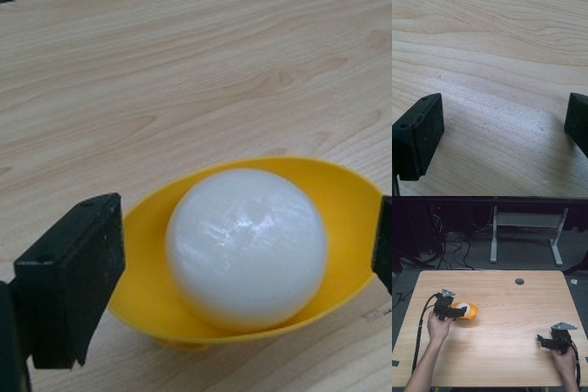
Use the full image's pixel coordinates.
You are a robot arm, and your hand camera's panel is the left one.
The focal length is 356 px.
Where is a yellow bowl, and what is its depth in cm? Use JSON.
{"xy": [345, 203], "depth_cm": 16.9}
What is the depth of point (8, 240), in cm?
19.9
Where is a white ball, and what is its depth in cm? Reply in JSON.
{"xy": [245, 247], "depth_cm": 13.4}
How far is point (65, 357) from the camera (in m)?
0.07
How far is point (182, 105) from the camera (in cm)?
25.5
